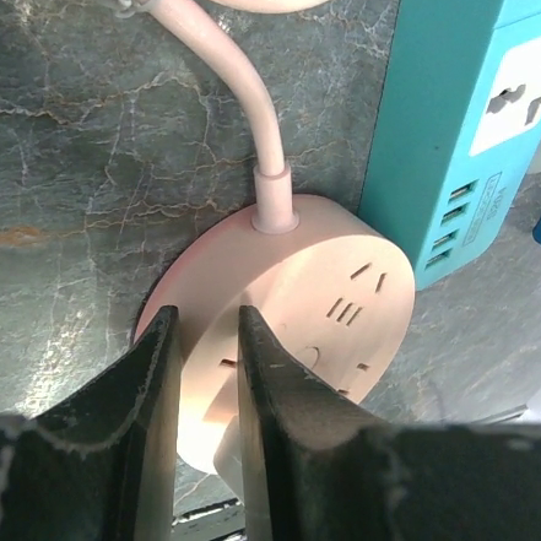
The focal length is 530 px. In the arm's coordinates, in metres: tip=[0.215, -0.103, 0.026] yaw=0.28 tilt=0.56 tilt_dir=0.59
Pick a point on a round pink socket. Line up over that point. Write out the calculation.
Round pink socket: pixel (324, 308)
Spot straight below the gripper: (192, 295)
Offset right in the picture ≈ 0.036 m
Offset up in the picture ≈ -0.009 m
Picture right, in the arm's axes = (cos(yaw), sin(yaw)) = (cos(0.28), sin(0.28)) = (0.961, 0.276)
Picture up, in the arm's axes = (-sin(yaw), cos(yaw)) = (-0.276, 0.961)
Move = offset right × picture right + offset up × picture up = 0.036 × (0.961, 0.276) + (-0.009) × (-0.276, 0.961) = (0.037, 0.001) m
Goal = tip + move = (0.215, -0.103) + (0.037, 0.001) = (0.252, -0.102) m
Distance to move = √(0.037² + 0.001²) = 0.037 m
Lined up before the move (within 0.02 m)? 0.037 ≥ 0.02, so no
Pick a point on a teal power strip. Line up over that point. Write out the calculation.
Teal power strip: pixel (494, 87)
Spot straight below the gripper: (192, 295)
Offset right in the picture ≈ 0.085 m
Offset up in the picture ≈ 0.050 m
Picture right, in the arm's axes = (cos(yaw), sin(yaw)) = (cos(0.28), sin(0.28)) = (0.961, 0.276)
Picture up, in the arm's axes = (-sin(yaw), cos(yaw)) = (-0.276, 0.961)
Move = offset right × picture right + offset up × picture up = 0.085 × (0.961, 0.276) + 0.050 × (-0.276, 0.961) = (0.068, 0.072) m
Goal = tip + move = (0.215, -0.103) + (0.068, 0.072) = (0.283, -0.031) m
Distance to move = √(0.068² + 0.072²) = 0.099 m
Lined up before the move (within 0.02 m)? 0.099 ≥ 0.02, so no
